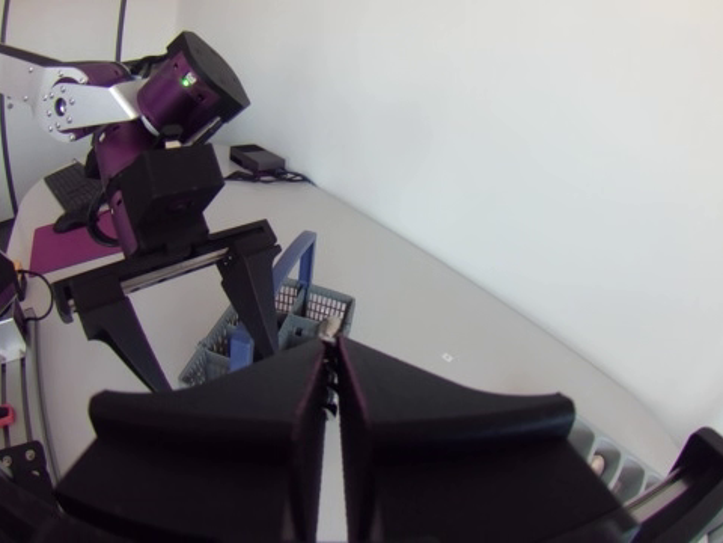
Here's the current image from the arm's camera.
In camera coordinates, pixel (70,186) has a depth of 31.2 in.
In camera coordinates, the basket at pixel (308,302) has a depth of 19.3 in.
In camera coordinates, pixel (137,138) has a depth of 7.1 in.
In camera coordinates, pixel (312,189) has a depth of 44.2 in.
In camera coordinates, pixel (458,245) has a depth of 32.6 in.
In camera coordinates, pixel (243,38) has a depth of 49.2 in.
